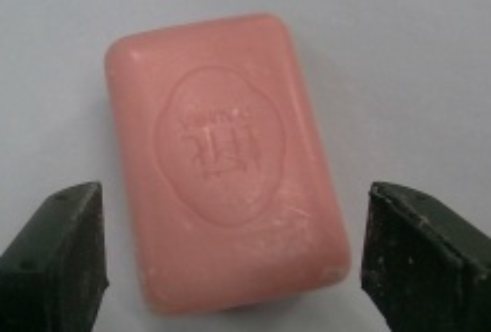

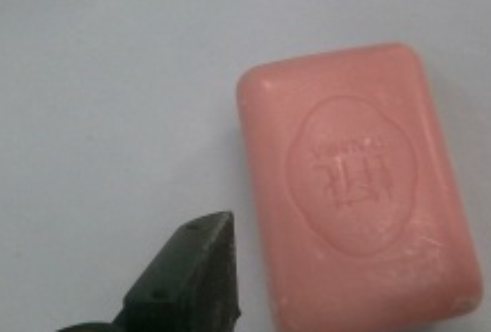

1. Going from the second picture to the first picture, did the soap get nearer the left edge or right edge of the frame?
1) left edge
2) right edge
1
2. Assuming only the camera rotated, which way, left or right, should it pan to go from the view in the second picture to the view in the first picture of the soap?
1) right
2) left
1
